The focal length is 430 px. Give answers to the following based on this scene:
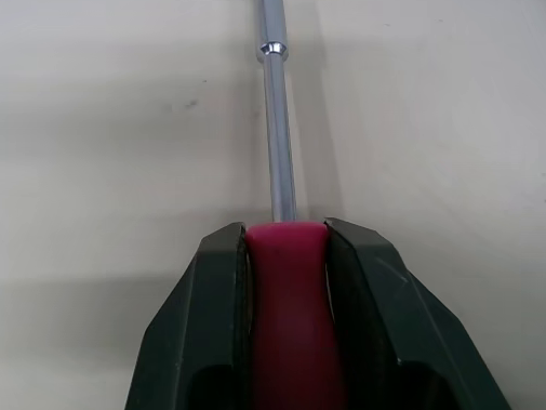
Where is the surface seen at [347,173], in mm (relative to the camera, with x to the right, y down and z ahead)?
(20, -8, 113)

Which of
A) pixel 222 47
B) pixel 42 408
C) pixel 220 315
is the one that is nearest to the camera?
pixel 220 315

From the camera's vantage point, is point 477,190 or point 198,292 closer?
point 198,292

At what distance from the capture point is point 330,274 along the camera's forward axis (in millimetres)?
92

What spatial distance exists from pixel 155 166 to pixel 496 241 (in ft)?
0.291

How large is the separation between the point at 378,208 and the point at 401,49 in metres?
0.056

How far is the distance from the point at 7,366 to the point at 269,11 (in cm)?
11.4

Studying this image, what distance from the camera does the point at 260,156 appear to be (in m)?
0.113

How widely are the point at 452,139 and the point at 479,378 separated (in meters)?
0.077

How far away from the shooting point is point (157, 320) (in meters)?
0.067

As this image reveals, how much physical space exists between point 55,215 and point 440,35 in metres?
0.126

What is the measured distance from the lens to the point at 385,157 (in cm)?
11.6

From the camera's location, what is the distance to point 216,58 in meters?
0.125

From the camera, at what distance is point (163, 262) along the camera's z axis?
0.099 meters

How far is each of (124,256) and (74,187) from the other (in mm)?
23

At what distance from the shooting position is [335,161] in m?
0.114

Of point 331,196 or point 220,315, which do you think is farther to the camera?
point 331,196

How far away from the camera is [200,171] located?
11.0cm

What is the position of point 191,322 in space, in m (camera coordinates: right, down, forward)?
(-0.012, 0.018, 0.064)

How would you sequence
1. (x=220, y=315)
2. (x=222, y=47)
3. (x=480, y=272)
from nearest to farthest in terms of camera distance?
(x=220, y=315)
(x=480, y=272)
(x=222, y=47)

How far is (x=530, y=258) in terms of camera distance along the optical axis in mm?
108

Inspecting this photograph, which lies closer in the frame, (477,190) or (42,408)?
(42,408)

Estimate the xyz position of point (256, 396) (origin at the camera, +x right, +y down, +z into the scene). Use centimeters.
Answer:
(-0.3, 3.4, 7.6)
